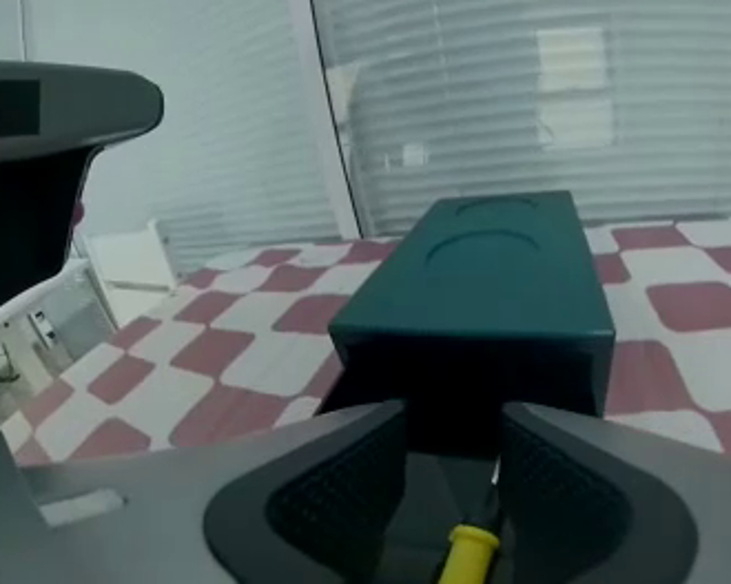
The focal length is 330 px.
is point (667, 403) nearer to camera compared to point (656, 102)

yes

Between point (616, 100) and point (546, 284), which is nearer the lens? Use a full sentence.

Depth-wise, of point (546, 284) and point (616, 100), the nearer is point (546, 284).

Let me know the depth of the dark teal box sleeve near (486, 273). Use a full sentence.

The camera sees the dark teal box sleeve near (486, 273) at a depth of 18.8 cm.

Please report the distance between the lens and point (178, 191). Use a full sentence.

Along the camera's viewing axis, point (178, 191) is 62.8 cm out.

Depth of point (672, 14) from the viewer? Use a full sentence.

Point (672, 14) sits 18.4 cm from the camera.

i need the depth for point (470, 136)
Use a full sentence.

The camera is separated from point (470, 136) by 36.6 cm.

What's the distance between the dark teal box sleeve near (486, 273) and point (178, 191)? Use a full sentence.

A straight line from the dark teal box sleeve near (486, 273) to point (178, 191) would be 64.5 cm long.

